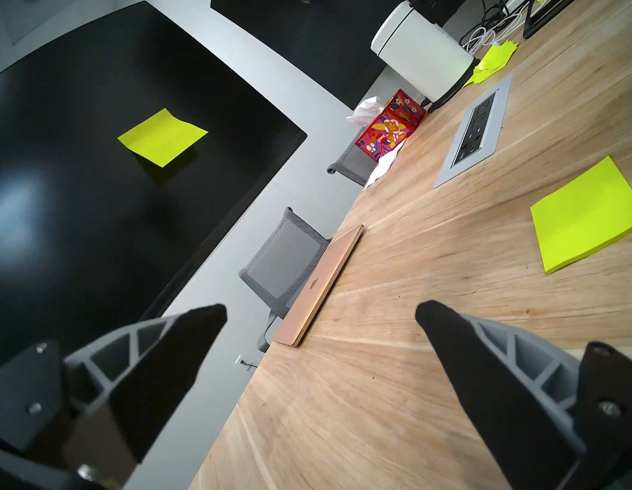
**Question:** Checking: how far is the spot at (300,66) from my camera right now in cm? Just the number.
**Answer:** 138.7

**Question:** Checking: how far is the spot at (298,152) from my camera right now in cm? Just the number.
**Answer:** 256.3

**Question:** Checking: how far is the spot at (504,388) from my camera right now in cm? Just the number.
**Answer:** 6.4

**Question:** Checking: how far is the spot at (370,458) from my camera right now in cm? Just the number.
**Answer:** 22.1

**Question:** Checking: how far is the spot at (590,157) from my camera right now in cm? Just the number.
**Answer:** 19.8

**Question:** Checking: how far is the spot at (453,415) from my camera right now in cm? Just the number.
**Answer:** 18.4

